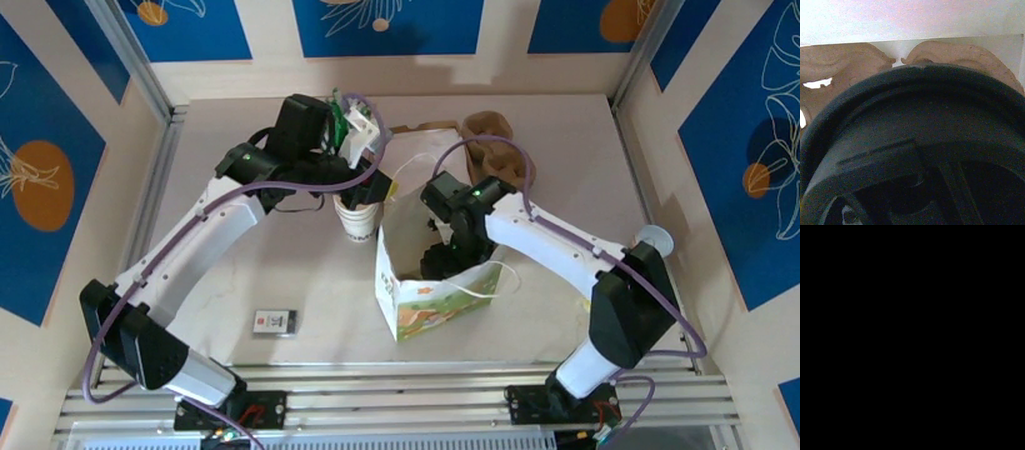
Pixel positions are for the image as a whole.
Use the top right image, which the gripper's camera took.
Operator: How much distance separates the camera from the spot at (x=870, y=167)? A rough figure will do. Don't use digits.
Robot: Forty-six millimetres
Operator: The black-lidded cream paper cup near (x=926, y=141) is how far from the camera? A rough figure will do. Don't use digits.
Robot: Forty-six millimetres
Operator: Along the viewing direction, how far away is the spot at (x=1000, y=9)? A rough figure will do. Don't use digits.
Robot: One hundred thirty-four millimetres
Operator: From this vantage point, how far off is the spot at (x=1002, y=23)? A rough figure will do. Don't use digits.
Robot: One hundred thirty-nine millimetres
